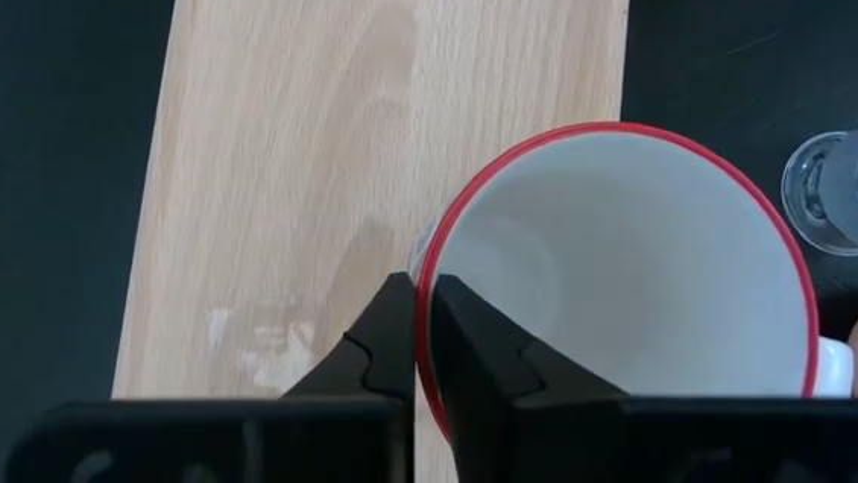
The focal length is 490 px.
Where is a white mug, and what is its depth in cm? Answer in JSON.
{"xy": [609, 233], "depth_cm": 13.0}
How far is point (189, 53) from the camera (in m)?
0.21
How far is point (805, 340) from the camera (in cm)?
10.2
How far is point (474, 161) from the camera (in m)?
0.21
